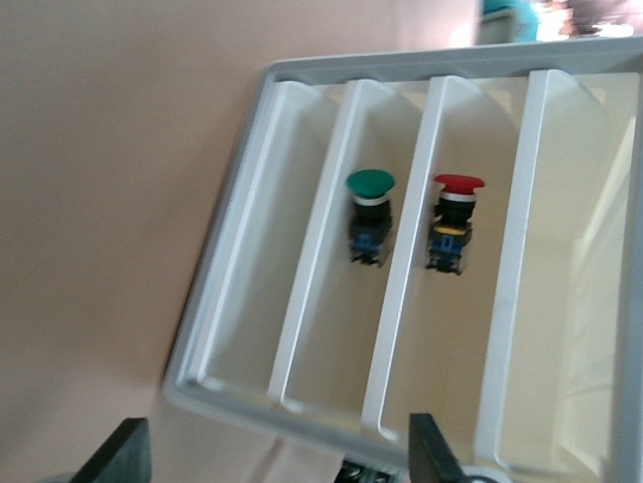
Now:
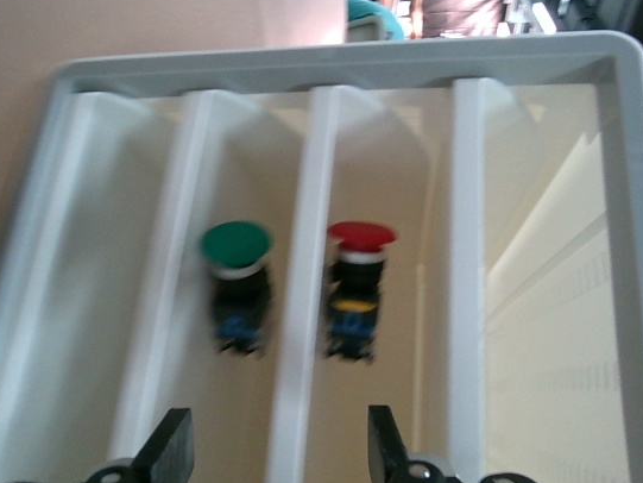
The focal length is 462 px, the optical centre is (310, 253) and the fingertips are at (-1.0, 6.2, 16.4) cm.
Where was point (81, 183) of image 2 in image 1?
[276, 143]
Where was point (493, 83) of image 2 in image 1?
[560, 73]
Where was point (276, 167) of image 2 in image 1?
[402, 132]
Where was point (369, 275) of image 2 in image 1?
[462, 210]
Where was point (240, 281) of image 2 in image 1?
[371, 207]
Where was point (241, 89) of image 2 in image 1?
[383, 79]
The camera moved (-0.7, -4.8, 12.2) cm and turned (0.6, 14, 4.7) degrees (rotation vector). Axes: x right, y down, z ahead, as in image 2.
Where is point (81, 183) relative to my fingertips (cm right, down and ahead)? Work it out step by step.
Same point in image 1: (276, 143)
Lens distortion: small
Without the rotation = (276, 143) rotated by (-0.6, -14, -4.7) degrees = (149, 151)
Parallax in x = 149 - 81 = 68 px
Pixels from centre = 149 - 310 = -161 px
Depth = (focal length * move right - pixels from centre * move ahead) / parallax = (462 * (-0.7) - (-161) * 12.2) / 68 = (-323.4 - (-1964.2)) / 68 = 1640.8 / 68 = 24.1 cm
Right of the camera = (x - centre x) * depth / focal length = (81 - 310) * 24.1 / 462 = -11.9 cm
Down from the camera = (y - centre y) * depth / focal length = (183 - 253) * 24.1 / 462 = -3.7 cm
Offset = (right, down, depth) - fingertips = (-11.9, -3.7, 24.1) - (-1.0, 6.2, 16.4) = (-10.9, -9.9, 7.7) cm
Would the fingertips close on that exact spot? no
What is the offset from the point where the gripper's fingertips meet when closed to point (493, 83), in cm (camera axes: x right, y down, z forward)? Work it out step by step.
Same point in image 1: (560, 73)
Lens distortion: small
Without the rotation = (560, 73) rotated by (-0.6, -14, -4.7) degrees = (415, 81)
Parallax in x = 415 - 493 = -78 px
Pixels from centre = 415 - 310 = 105 px
Depth = (focal length * move right - pixels from centre * move ahead) / parallax = (462 * (-0.7) - 105 * 12.2) / (-78) = (-323.4 - 1281) / (-78) = -1604.4 / (-78) = 20.6 cm
Right of the camera = (x - centre x) * depth / focal length = (493 - 310) * 20.6 / 462 = 8.2 cm
Down from the camera = (y - centre y) * depth / focal length = (83 - 253) * 20.6 / 462 = -7.6 cm
Offset = (right, down, depth) - fingertips = (8.2, -7.6, 20.6) - (-1.0, 6.2, 16.4) = (9.2, -13.8, 4.2) cm
Would the fingertips close on that exact spot? no
